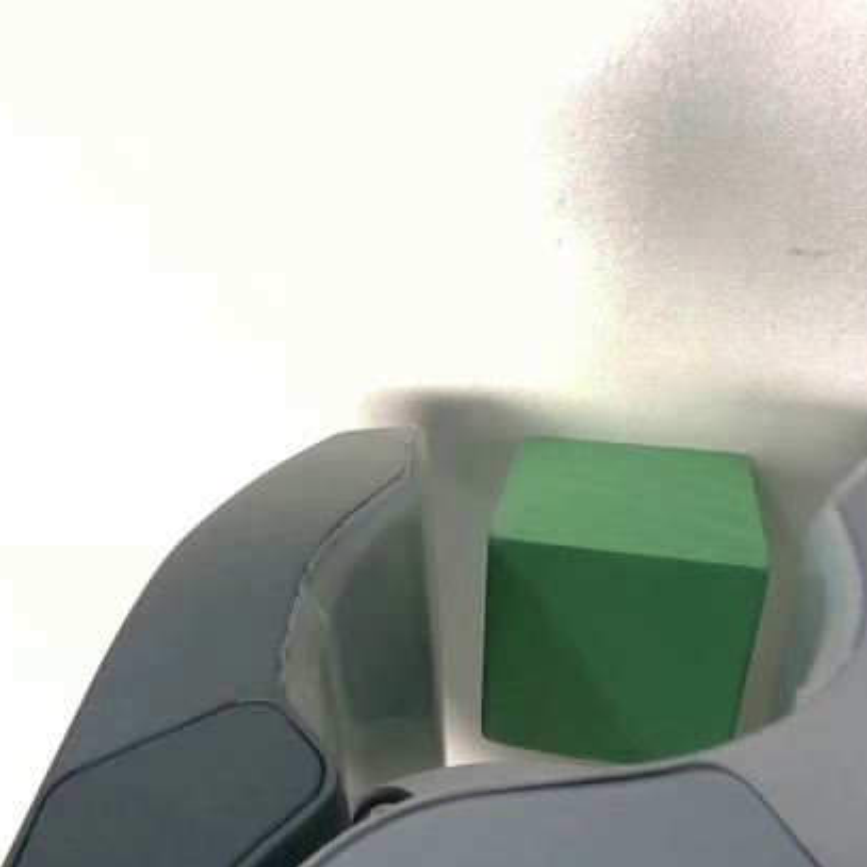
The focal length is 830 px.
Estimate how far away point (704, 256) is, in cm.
13.3
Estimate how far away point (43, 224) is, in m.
0.16
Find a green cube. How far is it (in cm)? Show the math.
Position in the image: (625, 603)
Edges: (486, 589), (762, 616)
Span in the image = √((762 - 486)² + (616 - 589)²) = 277 px
True span ≈ 3.9 cm
Depth = focal length · true span / span in the image = 830 · 3.9 / 277 = 11.7 cm
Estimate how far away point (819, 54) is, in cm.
11.7
